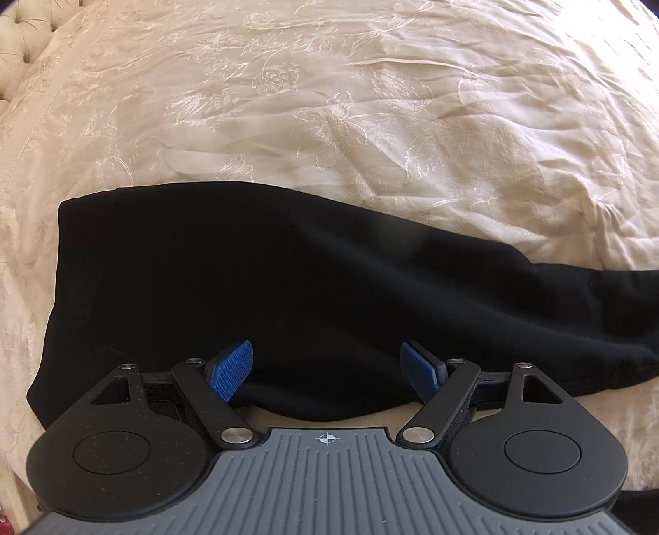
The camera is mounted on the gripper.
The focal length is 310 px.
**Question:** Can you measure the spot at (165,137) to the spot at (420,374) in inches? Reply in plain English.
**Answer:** Around 12.7 inches.

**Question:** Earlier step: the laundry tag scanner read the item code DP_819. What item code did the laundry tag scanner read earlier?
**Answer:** DP_819

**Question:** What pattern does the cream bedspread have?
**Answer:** A floral pattern

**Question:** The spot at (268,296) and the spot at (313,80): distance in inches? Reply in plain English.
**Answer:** 8.2 inches

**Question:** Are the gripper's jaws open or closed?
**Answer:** Open

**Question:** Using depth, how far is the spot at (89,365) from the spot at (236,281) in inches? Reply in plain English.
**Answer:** approx 7.3 inches

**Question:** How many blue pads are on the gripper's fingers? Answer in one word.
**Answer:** Two

